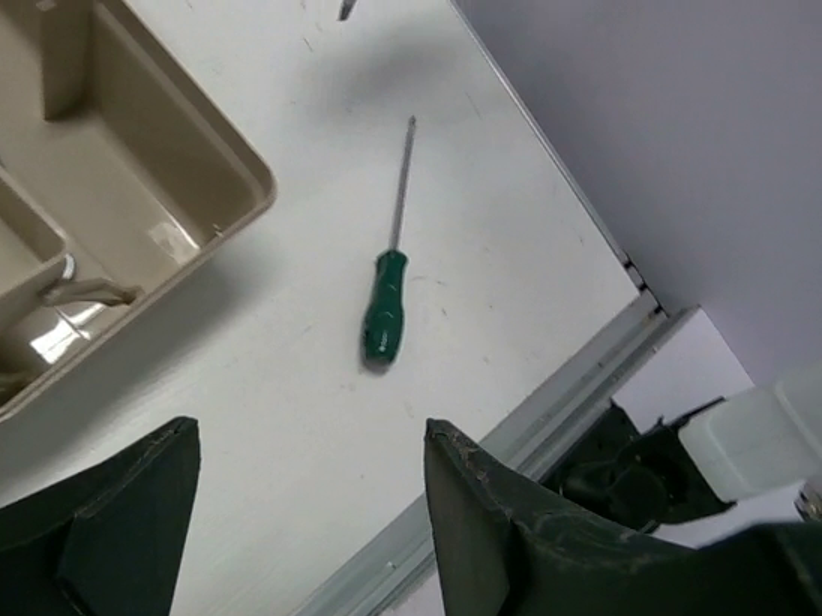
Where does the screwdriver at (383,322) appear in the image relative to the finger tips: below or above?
above
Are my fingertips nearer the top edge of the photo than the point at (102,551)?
yes
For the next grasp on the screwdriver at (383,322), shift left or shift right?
right
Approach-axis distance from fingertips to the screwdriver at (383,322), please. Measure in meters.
0.230 meters
